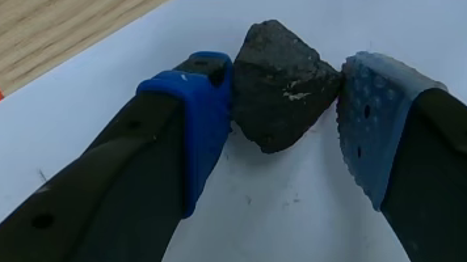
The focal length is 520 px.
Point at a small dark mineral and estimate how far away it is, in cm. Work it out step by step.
Position in the image: (284, 85)
Endpoints: (238, 55), (313, 123)
Span in the image = sqrt((313 - 238)**2 + (123 - 55)**2) = 101 px
Real span ~ 2.6 cm
Distance = focal length * real span / span in the image = 520 * 2.6 / 101 = 13.4 cm
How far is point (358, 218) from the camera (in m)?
0.131
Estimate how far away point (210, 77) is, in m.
0.116
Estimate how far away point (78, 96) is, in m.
0.115
